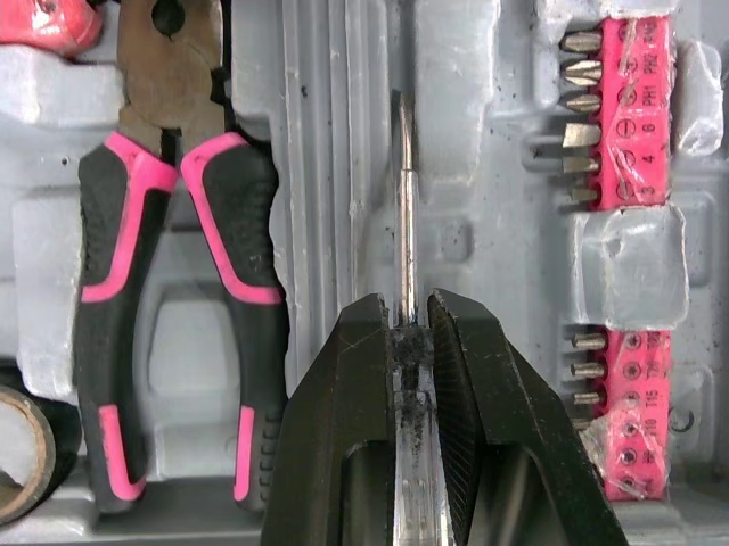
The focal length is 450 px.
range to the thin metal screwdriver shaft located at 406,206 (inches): 4.5
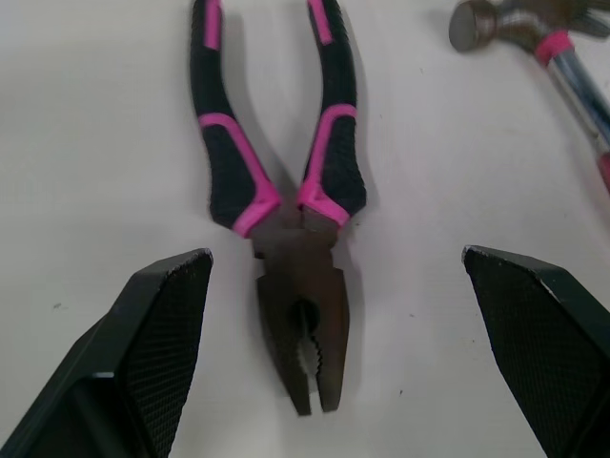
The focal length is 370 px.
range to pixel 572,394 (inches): 2.5
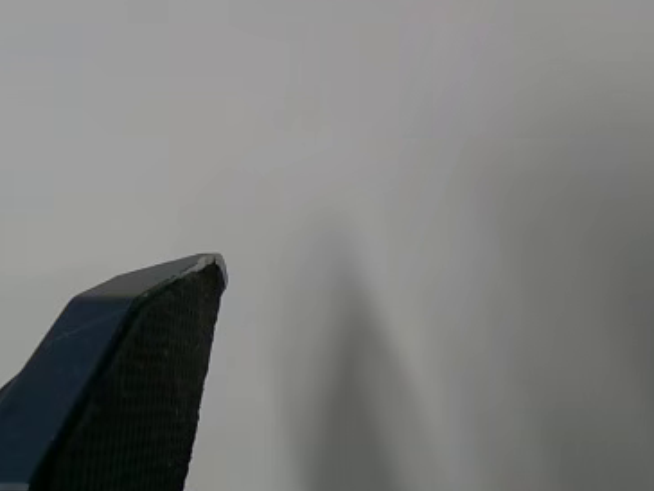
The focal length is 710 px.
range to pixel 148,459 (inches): 3.0
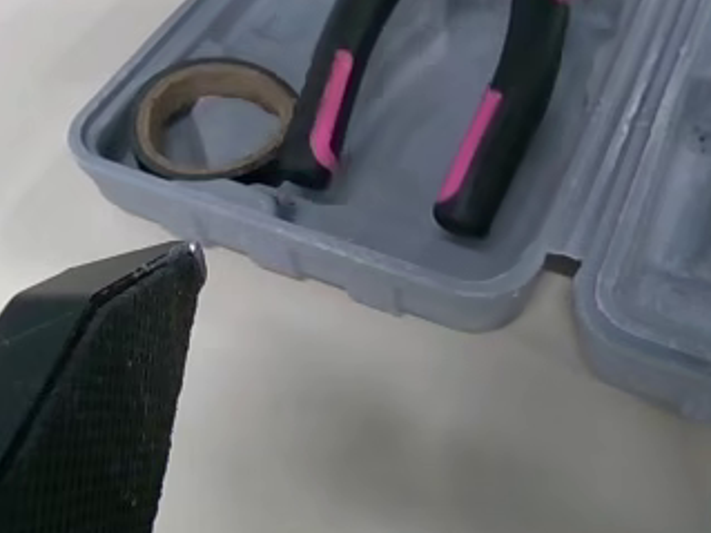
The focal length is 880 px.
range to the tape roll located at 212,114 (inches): 9.3
